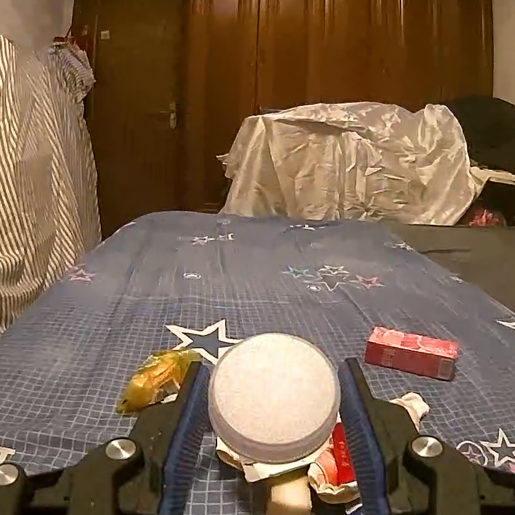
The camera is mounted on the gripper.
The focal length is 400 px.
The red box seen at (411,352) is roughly 2 inches across.
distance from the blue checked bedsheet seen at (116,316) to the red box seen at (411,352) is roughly 17 inches
